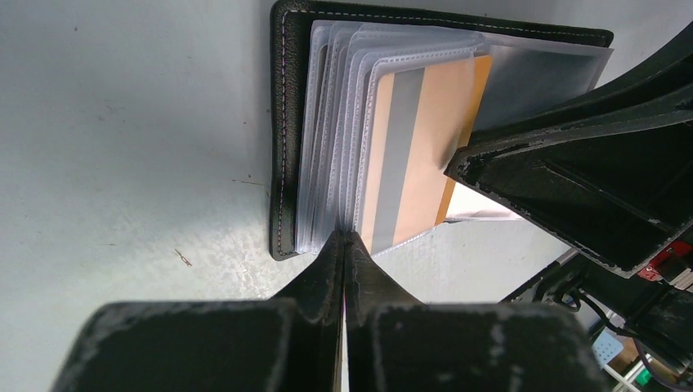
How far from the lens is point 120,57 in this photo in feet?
0.30

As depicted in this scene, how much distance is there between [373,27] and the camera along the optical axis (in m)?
0.12

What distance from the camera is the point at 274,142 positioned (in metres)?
0.13

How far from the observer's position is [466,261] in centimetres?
26.8

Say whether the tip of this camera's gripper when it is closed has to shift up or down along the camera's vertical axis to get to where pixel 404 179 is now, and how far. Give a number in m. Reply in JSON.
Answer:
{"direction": "up", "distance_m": 0.025}

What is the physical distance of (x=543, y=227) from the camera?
14.6 centimetres

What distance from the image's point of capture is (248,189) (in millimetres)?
134

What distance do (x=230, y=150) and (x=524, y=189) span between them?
0.12 metres

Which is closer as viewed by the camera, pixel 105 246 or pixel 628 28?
pixel 105 246

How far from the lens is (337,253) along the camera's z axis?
0.12 m

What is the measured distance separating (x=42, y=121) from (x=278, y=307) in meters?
0.10

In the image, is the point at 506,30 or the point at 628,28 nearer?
the point at 506,30

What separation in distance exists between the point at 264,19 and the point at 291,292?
81 millimetres

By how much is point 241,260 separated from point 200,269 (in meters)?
0.02

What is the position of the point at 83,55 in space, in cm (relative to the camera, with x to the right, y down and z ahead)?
(-6.7, -3.6, 8.8)

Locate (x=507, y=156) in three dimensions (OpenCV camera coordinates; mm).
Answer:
(64, -17, 141)

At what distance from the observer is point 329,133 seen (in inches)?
4.79

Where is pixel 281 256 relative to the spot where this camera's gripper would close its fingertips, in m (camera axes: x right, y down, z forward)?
(-0.028, 0.008, 0.007)

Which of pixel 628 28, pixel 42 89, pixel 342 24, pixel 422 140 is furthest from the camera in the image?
pixel 628 28

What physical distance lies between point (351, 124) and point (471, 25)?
65 millimetres

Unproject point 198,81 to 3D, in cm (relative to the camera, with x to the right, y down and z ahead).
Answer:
(-4.5, -3.5, 10.5)

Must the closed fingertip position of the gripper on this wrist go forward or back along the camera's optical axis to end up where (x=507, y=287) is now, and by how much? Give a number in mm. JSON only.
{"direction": "forward", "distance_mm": 199}

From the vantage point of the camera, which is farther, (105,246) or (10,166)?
(105,246)

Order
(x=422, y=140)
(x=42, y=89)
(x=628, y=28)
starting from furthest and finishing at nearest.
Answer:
(x=628, y=28) → (x=422, y=140) → (x=42, y=89)

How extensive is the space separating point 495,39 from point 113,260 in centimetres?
16.3

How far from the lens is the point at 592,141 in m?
0.13

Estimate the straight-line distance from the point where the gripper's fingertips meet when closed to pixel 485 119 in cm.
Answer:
8.2
